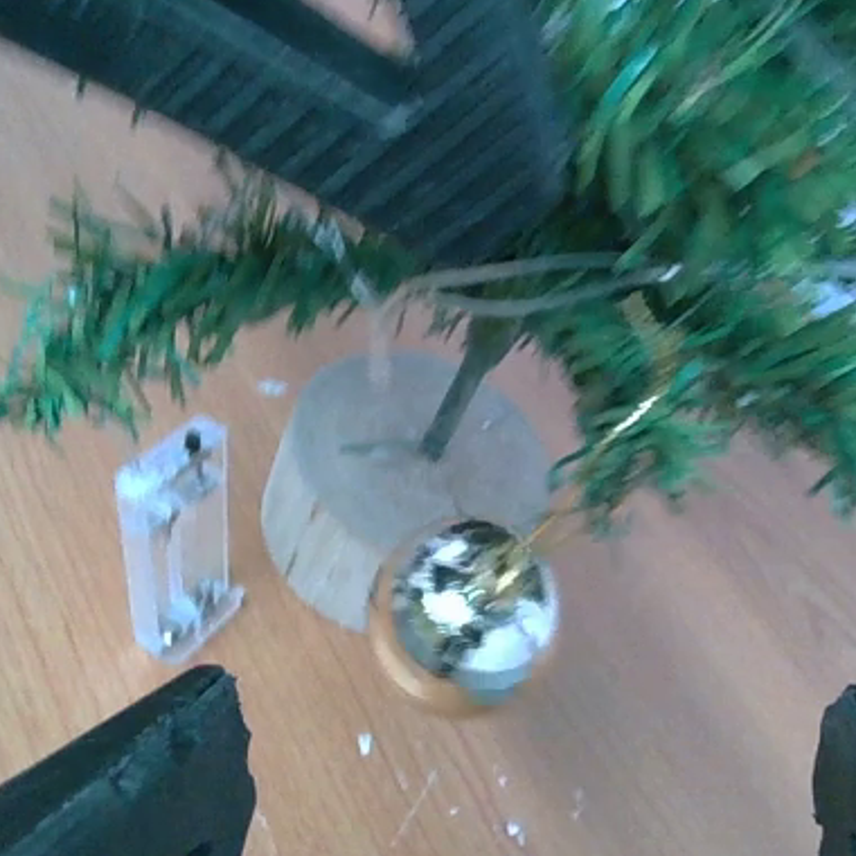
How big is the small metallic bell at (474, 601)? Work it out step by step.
Real size: about 3.3 cm
Edge pixels: (394, 682), (528, 548)
Size in pixels = sqrt((528 - 394)^2 + (682 - 548)^2) = 190 px
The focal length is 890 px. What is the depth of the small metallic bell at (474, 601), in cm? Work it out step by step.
Distance from the camera = focal length * real size / size in pixels = 890 * 3.3 / 190 = 15.5 cm
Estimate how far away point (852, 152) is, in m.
0.120
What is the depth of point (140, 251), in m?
0.164
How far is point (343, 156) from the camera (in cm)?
8.0
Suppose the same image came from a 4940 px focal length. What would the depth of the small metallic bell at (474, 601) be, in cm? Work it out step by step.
Distance from the camera = focal length * real size / size in pixels = 4940 * 3.3 / 190 = 85.8 cm
